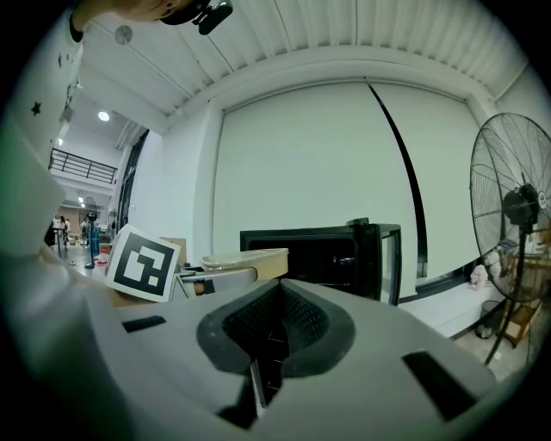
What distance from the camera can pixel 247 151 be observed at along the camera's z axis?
1192 millimetres

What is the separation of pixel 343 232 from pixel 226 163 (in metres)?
1.32

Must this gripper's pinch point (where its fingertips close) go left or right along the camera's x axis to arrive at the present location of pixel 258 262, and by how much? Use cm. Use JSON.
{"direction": "left", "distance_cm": 2.5}

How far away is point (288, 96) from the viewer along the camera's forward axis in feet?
3.70

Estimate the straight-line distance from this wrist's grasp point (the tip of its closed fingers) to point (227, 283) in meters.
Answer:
0.08

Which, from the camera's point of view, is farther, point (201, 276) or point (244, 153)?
point (244, 153)

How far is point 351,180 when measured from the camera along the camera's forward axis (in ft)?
2.84

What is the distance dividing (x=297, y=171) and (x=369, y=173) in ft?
1.84

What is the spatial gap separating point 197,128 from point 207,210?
103.4 cm

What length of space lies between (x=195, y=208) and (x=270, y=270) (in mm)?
1138

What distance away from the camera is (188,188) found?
1.12 meters

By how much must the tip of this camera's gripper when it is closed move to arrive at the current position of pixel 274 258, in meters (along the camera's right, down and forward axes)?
(0.001, 0.024, 0.132)

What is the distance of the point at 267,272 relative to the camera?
22.4 cm

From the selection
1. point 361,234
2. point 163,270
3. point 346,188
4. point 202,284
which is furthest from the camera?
point 346,188

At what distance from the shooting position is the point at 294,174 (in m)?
1.01

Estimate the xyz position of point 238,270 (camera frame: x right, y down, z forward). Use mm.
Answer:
(-56, 76, 174)

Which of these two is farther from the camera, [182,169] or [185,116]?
[185,116]

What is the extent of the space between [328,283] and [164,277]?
0.42m

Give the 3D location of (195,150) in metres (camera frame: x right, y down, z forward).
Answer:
(-0.871, -0.724, 1.168)

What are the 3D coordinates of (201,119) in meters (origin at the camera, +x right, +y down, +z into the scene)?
(-0.950, -1.230, 1.252)

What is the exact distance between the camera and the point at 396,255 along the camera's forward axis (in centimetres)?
43.6

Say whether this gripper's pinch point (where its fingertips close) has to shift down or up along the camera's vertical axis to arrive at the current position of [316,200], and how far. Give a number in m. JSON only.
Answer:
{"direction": "up", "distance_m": 0.184}

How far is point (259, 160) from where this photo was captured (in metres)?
1.13

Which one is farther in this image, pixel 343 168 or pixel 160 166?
pixel 160 166

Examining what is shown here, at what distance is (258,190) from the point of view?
1098 millimetres

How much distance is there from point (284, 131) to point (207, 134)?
0.87 metres

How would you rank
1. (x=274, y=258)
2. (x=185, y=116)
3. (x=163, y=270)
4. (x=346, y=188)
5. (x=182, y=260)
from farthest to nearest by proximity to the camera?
(x=185, y=116)
(x=182, y=260)
(x=346, y=188)
(x=274, y=258)
(x=163, y=270)
